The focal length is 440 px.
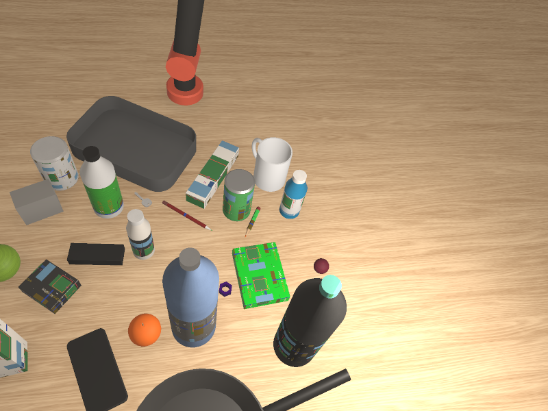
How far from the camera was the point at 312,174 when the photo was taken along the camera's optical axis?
1.14 metres

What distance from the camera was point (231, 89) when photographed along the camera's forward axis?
1.27 meters

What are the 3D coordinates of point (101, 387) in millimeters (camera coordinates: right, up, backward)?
(-311, -329, -801)

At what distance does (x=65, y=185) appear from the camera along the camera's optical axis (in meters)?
1.00

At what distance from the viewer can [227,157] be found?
42.88 inches

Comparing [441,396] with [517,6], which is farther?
[517,6]

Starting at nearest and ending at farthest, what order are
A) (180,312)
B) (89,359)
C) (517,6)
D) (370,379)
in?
(180,312) < (89,359) < (370,379) < (517,6)

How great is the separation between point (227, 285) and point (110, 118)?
55.4 centimetres

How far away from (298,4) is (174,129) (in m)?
0.73

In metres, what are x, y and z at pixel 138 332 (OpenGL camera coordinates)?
(-0.250, -0.234, -0.817)

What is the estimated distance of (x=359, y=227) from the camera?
1.07m

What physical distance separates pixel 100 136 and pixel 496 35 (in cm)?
140.1

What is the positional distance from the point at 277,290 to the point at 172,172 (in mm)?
366

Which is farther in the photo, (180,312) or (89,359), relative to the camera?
(89,359)

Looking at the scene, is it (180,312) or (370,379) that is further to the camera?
(370,379)

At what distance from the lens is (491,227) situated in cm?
112.4

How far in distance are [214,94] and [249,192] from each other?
43.1cm

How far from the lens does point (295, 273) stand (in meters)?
0.98

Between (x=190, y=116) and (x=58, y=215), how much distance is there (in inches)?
16.56

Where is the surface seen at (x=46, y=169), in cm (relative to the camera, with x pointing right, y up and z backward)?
(-48.5, 7.7, -94.6)

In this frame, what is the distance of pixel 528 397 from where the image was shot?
2.959ft

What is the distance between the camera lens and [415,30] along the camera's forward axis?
5.082 ft

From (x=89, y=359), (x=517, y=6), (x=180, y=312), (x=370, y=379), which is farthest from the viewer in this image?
(x=517, y=6)
